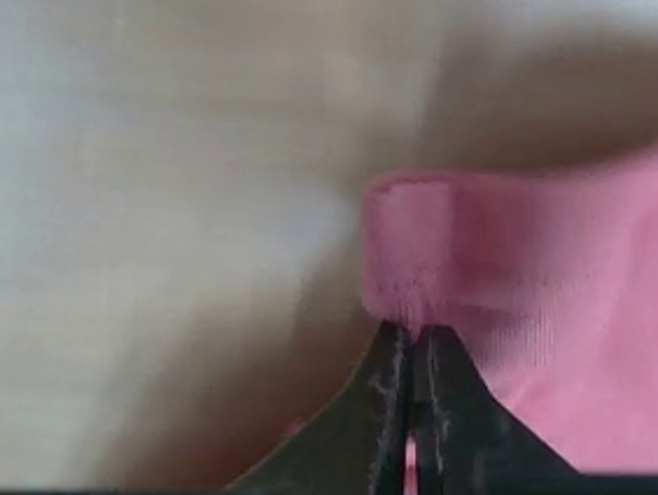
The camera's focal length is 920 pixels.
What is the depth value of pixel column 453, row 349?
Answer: 12.4 cm
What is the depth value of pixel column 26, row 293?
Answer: 16.6 cm
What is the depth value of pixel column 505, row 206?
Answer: 15.7 cm
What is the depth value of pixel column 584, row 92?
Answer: 14.7 cm
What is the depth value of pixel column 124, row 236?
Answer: 16.1 cm
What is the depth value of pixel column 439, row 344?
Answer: 12.6 cm
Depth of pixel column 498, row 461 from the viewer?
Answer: 8.6 cm
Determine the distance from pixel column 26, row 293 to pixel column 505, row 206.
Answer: 8.4 cm
